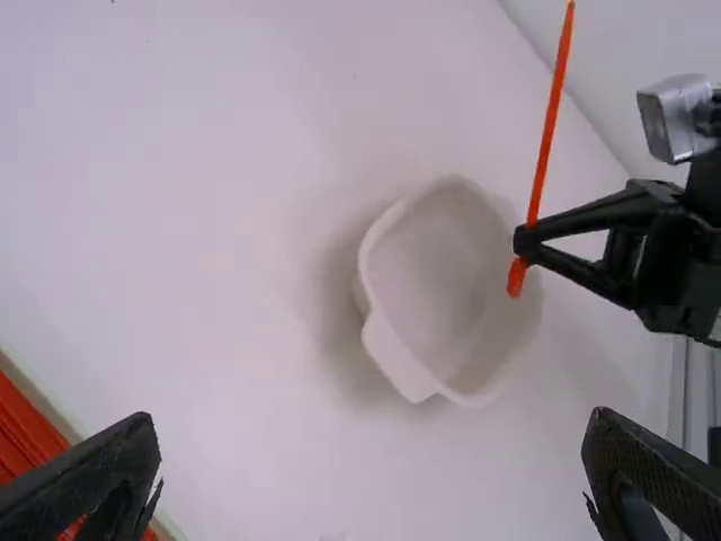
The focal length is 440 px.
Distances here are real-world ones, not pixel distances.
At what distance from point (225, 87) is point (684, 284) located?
1.062ft

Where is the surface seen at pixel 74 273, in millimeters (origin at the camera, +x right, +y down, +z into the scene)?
(-147, -1, 217)

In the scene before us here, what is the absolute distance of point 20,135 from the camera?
0.747 ft

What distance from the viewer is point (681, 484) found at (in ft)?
0.217

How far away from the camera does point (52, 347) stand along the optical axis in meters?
0.199

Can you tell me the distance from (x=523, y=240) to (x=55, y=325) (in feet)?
0.860

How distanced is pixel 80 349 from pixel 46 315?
22mm

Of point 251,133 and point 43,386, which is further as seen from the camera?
point 251,133

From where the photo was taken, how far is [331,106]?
0.386 metres

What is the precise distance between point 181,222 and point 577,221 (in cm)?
23.9

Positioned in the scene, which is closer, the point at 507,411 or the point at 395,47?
the point at 507,411

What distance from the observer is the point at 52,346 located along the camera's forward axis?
7.86 inches

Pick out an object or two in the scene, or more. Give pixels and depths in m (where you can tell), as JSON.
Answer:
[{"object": "cable tie", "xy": [548, 124]}, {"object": "bowl", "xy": [399, 361], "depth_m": 0.260}]

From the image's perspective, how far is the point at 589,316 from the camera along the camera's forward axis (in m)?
0.507

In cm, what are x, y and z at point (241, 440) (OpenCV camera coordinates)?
(-6.8, 8.8, 23.2)

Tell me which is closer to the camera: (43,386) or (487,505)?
(43,386)

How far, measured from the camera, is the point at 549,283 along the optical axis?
1.584 ft

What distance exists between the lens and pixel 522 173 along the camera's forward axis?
0.553 m
